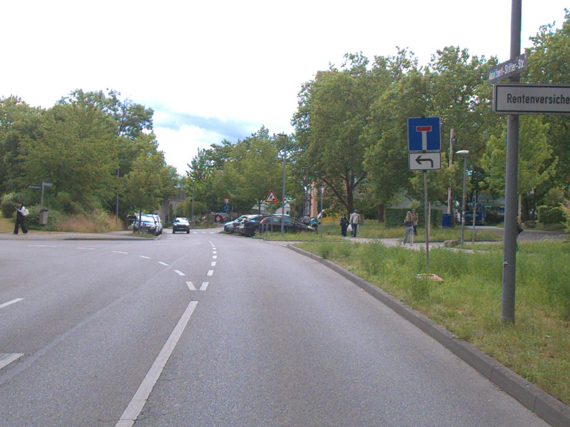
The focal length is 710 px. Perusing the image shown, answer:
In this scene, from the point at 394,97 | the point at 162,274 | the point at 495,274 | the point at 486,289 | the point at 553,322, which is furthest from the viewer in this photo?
the point at 394,97

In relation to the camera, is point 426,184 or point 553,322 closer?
point 553,322

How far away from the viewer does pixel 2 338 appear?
8000 mm

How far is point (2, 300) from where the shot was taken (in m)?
10.9

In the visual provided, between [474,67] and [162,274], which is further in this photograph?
[474,67]

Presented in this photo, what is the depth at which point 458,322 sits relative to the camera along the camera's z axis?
8.89 metres

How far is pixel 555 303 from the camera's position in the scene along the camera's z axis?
33.2ft

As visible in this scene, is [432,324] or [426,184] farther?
[426,184]

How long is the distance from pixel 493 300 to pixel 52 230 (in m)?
33.9

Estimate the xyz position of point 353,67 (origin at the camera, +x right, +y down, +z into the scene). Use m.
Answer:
(6.81, -13.90, 70.53)

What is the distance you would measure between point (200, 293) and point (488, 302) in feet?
16.1

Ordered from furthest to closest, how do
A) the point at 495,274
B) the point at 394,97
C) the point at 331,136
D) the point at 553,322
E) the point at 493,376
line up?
the point at 331,136, the point at 394,97, the point at 495,274, the point at 553,322, the point at 493,376

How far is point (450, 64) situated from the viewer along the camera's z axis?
55040mm

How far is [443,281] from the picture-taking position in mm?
12298

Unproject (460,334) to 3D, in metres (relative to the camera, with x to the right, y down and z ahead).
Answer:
(1.97, 1.29, 8.01)

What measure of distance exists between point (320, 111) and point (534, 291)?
2412 inches

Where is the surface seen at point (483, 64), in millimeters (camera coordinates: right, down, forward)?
(14743, -10538, 52635)

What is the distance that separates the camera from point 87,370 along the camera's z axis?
659 cm

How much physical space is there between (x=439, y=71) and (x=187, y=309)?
171 feet

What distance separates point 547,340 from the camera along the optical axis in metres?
7.55

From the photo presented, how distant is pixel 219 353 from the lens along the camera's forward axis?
24.0 feet

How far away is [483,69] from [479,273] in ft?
138

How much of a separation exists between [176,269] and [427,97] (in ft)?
126
